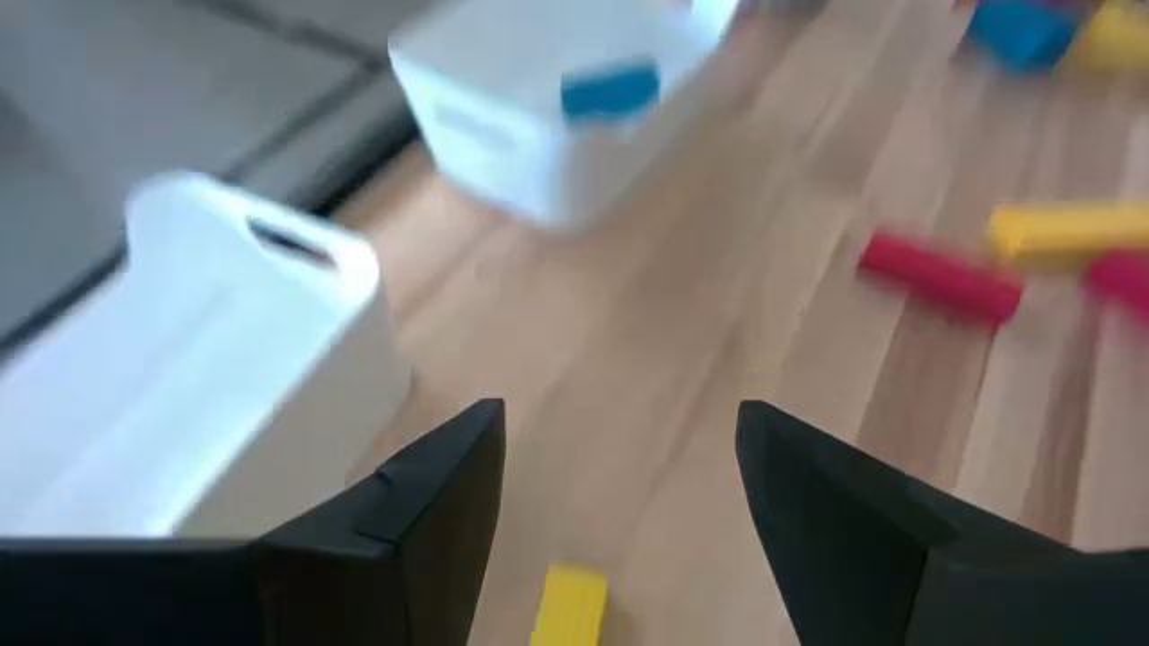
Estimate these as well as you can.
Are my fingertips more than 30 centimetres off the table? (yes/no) No.
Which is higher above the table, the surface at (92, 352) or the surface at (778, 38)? surface at (92, 352)
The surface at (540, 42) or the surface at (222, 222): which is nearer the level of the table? surface at (540, 42)
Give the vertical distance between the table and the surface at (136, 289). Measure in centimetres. 5
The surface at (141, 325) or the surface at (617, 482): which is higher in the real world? surface at (141, 325)
